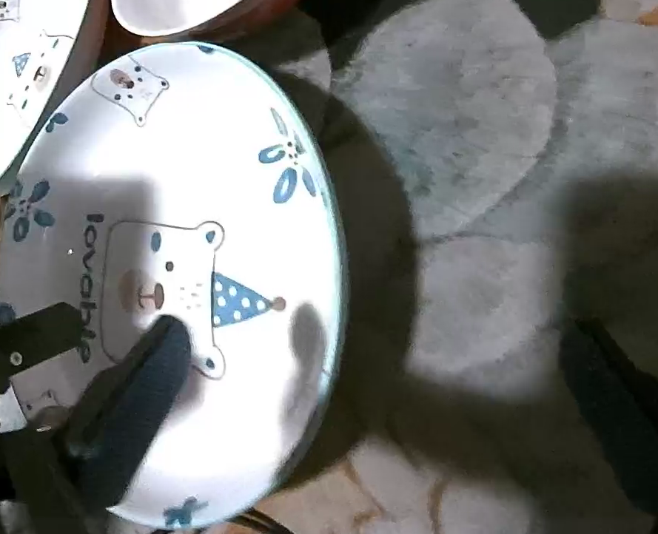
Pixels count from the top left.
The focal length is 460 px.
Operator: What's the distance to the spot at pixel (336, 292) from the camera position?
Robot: 11.8 cm
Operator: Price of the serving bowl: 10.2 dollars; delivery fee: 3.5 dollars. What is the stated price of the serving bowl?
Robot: 10.2 dollars.
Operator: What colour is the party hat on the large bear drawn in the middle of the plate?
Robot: The party hat is blue with white dots.
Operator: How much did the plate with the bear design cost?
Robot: The photo cannot show that.
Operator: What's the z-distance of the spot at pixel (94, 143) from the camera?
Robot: 19.1 cm
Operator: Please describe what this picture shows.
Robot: The picture shows a white plate decorated with cartoon bears and blue flowers on a mottled grey surface, with dark gripper fingers in the foreground and parts of other dishes at the upper left.
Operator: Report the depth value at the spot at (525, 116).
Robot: 14.0 cm
